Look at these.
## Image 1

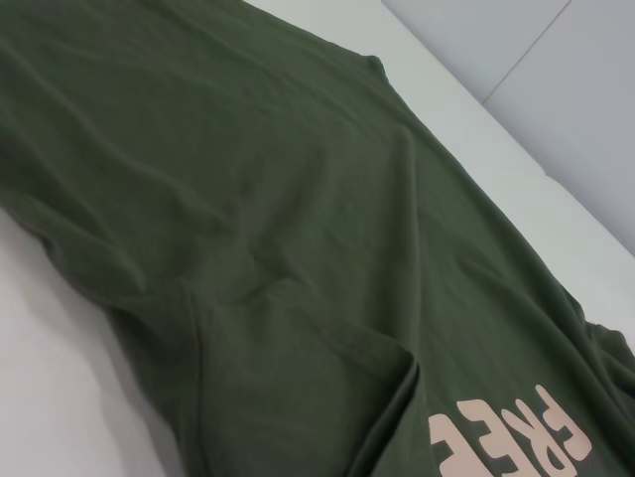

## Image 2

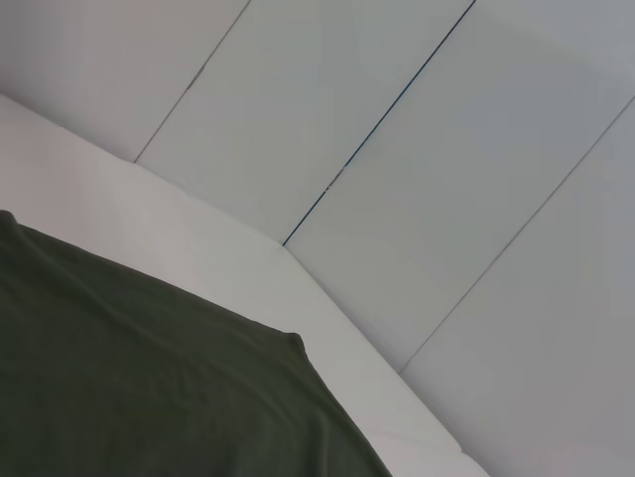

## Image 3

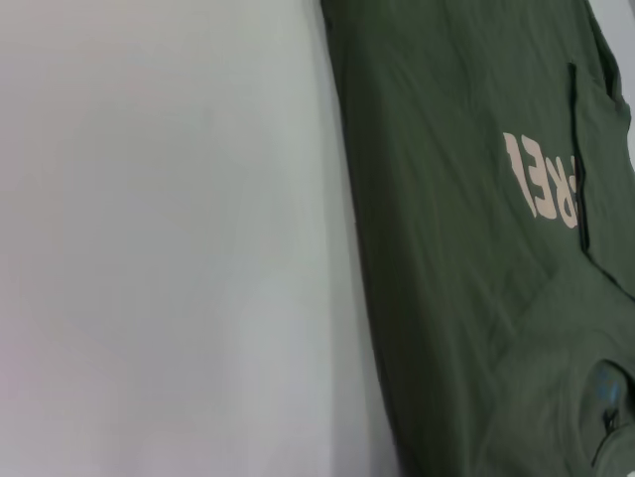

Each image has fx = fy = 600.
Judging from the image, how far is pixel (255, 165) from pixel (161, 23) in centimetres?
about 5.0 cm
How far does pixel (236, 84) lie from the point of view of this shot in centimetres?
about 19.8 cm
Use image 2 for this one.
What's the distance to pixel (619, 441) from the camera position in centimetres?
about 85.1 cm
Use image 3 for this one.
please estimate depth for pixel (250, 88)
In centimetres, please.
about 20.3 cm
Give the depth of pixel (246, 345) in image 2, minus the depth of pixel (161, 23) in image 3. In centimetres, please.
48.3 cm
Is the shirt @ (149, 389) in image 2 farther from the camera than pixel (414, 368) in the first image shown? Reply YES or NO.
YES
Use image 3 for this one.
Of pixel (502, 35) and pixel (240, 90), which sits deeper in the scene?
pixel (502, 35)
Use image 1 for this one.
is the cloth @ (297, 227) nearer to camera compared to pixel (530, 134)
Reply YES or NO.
YES
